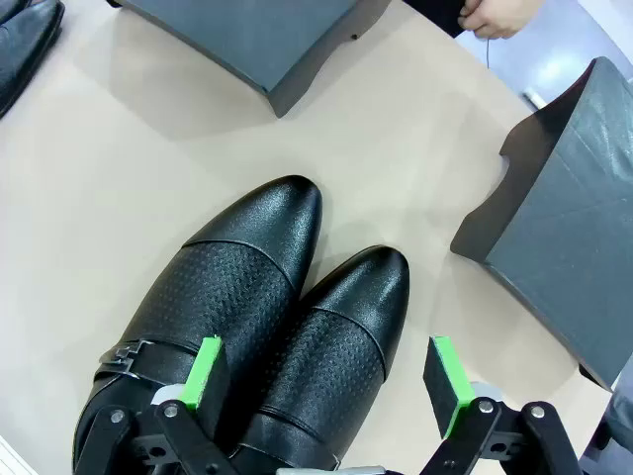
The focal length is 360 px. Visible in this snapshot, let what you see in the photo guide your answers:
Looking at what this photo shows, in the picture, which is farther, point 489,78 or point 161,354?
point 489,78

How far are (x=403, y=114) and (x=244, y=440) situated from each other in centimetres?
27.1

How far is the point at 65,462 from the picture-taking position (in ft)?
0.67

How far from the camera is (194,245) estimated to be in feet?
0.71

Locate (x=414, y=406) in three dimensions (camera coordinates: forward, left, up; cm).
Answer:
(25.7, -7.7, -12.8)

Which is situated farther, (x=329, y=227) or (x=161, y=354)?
(x=329, y=227)

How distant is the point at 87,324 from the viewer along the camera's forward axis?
0.745 feet

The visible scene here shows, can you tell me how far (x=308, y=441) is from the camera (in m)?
0.16

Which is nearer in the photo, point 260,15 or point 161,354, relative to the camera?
point 161,354

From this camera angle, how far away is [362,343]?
0.20m

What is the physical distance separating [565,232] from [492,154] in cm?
11.2

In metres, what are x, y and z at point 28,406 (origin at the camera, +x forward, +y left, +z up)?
(0.205, 0.241, -0.135)

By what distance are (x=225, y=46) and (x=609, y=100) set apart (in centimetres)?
30.4

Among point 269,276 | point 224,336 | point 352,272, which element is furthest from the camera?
point 352,272

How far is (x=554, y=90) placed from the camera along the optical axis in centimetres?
138.9

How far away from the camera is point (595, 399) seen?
28.7 centimetres

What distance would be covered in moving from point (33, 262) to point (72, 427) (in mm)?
136

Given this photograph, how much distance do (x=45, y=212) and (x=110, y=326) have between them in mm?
110

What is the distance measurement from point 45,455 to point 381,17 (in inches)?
20.16

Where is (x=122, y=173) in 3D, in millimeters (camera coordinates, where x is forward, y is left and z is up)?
(247, 152, 55)

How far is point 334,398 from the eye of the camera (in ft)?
0.59

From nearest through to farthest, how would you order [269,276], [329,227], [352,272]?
1. [269,276]
2. [352,272]
3. [329,227]

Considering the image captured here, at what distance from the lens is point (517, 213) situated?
8.58 inches
